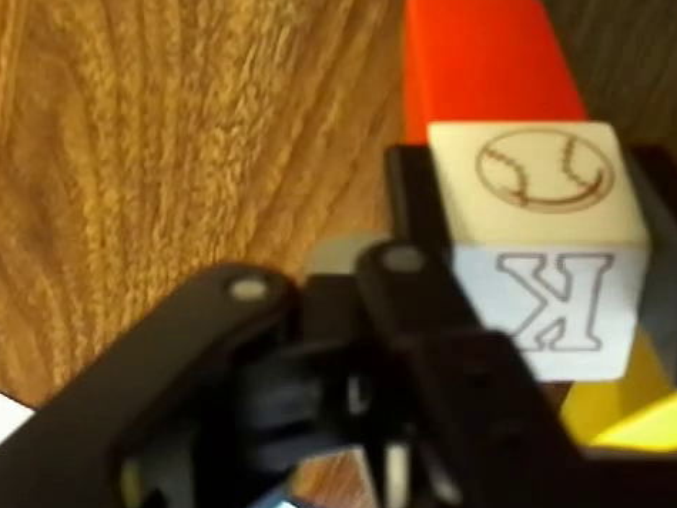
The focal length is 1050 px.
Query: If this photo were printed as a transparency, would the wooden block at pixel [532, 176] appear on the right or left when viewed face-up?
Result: right
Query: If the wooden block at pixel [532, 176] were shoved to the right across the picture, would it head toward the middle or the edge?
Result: the edge
